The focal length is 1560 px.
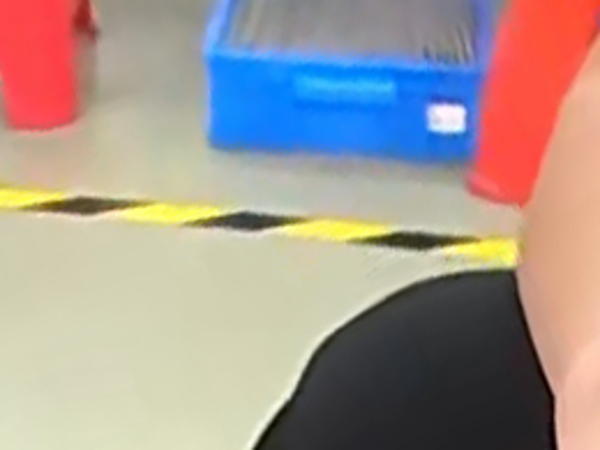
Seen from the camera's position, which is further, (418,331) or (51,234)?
(51,234)

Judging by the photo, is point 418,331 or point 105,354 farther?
point 105,354

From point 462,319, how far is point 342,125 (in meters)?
1.208

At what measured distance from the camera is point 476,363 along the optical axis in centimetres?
42.8

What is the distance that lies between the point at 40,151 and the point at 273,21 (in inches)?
16.17

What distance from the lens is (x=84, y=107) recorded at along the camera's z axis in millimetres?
1978

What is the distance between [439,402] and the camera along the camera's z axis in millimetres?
432

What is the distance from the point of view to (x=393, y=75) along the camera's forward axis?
1.601m

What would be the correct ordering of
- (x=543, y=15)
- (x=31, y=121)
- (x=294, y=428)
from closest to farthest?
(x=294, y=428)
(x=543, y=15)
(x=31, y=121)

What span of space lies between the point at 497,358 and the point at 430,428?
0.091ft

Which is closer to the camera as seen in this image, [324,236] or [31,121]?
[324,236]

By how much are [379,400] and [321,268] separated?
48.64 inches

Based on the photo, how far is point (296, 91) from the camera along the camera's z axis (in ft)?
5.359

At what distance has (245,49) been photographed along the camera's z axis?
1.657 meters

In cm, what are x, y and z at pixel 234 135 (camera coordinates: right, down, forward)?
(-6.8, -9.4, 164.2)

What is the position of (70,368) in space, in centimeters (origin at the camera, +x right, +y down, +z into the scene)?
(-21.9, 13.7, 150.3)

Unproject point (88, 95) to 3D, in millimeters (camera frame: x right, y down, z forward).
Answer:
(-262, -160, 1970)

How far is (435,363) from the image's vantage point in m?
0.427

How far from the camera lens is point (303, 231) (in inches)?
61.40

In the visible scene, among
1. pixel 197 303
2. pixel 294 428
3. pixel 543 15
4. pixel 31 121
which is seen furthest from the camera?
pixel 31 121

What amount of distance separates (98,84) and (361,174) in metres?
0.489

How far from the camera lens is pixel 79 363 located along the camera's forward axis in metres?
1.503

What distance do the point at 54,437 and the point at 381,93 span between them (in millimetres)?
478
